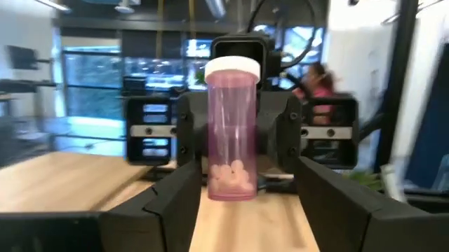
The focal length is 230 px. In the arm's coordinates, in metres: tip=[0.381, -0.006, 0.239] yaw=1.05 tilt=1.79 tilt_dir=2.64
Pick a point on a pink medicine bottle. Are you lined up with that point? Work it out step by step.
Pink medicine bottle: at (231, 133)
Where the gripper would land if it went straight down: (247, 167)
Offset right in the picture ≈ -0.009 m
Offset up in the picture ≈ -0.012 m, after correcting for the viewing angle (in raw pixels, the point is above the landing spot)
Picture right, in the arm's axes = (cos(yaw), sin(yaw)) = (cos(1.05), sin(1.05)) = (0.498, 0.867)
Picture up, in the arm's axes = (-sin(yaw), cos(yaw)) = (-0.867, 0.498)
Move = offset right × picture right + offset up × picture up = -0.009 × (0.498, 0.867) + (-0.012) × (-0.867, 0.498) = (0.006, -0.014) m
Target = tip + move = (0.381, -0.006) + (0.006, -0.014) = (0.387, -0.020) m
Length of the move = √(0.006² + (-0.014)²) = 0.015 m
Lined up (within 0.02 m)? 0.015 < 0.02, so yes
